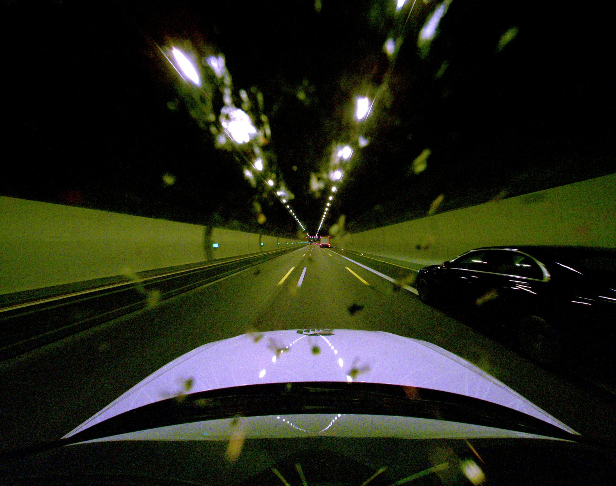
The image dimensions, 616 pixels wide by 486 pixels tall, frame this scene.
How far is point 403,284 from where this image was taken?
27.1 feet

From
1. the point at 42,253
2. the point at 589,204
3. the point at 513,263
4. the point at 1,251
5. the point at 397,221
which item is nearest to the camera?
the point at 513,263

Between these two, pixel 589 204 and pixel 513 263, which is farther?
pixel 589 204

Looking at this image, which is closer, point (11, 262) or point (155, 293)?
point (155, 293)

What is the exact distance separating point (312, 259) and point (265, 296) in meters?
13.7

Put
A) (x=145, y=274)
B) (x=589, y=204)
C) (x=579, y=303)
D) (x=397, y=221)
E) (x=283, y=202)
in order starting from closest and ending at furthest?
(x=579, y=303)
(x=589, y=204)
(x=145, y=274)
(x=397, y=221)
(x=283, y=202)

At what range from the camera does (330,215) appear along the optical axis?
46.5m

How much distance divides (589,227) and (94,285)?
15522 millimetres

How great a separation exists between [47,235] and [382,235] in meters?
23.4

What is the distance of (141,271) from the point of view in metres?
12.4

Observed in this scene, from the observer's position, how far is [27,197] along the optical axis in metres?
7.55

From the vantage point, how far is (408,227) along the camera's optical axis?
17281 millimetres

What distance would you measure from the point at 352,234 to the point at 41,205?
3789 centimetres

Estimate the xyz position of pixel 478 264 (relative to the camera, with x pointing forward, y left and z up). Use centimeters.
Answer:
(417, -300, -41)

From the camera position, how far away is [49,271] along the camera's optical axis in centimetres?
826

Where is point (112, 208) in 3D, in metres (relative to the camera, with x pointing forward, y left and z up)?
(10.72, 9.28, 1.50)

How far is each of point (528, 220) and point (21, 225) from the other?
54.9 feet

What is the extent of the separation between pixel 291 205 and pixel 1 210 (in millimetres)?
32606

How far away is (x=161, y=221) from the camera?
14338 mm

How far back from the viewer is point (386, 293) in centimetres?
683

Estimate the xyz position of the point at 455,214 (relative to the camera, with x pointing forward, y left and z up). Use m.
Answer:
(11.43, -7.09, 1.32)

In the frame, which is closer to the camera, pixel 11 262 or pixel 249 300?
pixel 249 300

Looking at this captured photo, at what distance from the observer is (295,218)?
56.1m
